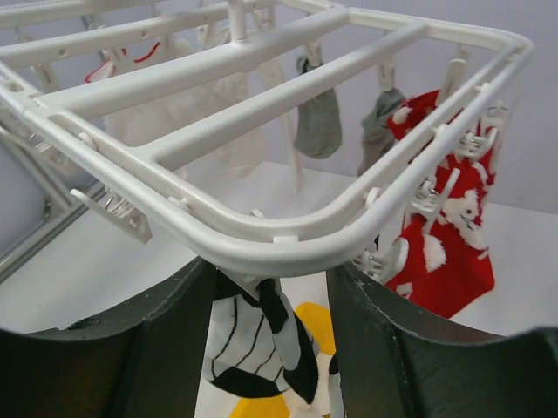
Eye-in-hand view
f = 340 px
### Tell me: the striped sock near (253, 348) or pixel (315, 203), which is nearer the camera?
The striped sock near (253, 348).

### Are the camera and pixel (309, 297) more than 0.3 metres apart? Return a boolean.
True

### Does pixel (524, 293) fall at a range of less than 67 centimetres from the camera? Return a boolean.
True

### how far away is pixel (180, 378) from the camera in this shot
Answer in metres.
About 0.097 metres.

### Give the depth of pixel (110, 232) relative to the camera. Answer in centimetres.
About 75.2 centimetres.

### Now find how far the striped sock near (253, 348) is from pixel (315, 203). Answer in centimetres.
About 56.2 centimetres.

